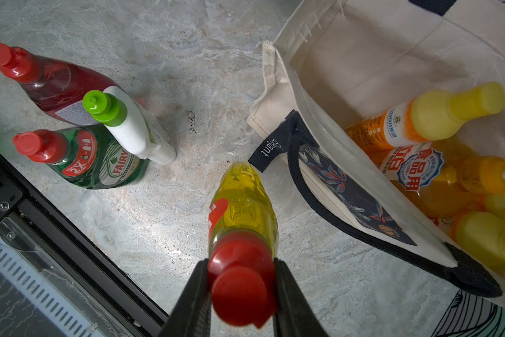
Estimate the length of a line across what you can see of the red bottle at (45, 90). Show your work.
Actual size ≈ 6.2 cm
Edge pixels: (40, 109), (56, 59)
Apparent size = √((56 − 40)² + (109 − 59)²) = 52 px
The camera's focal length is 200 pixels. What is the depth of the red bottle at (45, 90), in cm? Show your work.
Depth = focal length × actual size ÷ apparent size = 200 × 6.2 ÷ 52 = 23.8 cm
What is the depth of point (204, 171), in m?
0.393
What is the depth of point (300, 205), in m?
0.401
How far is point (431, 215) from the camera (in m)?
0.230
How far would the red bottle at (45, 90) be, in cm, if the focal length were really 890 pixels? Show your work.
Depth = focal length × actual size ÷ apparent size = 890 × 6.2 ÷ 52 = 106.1 cm
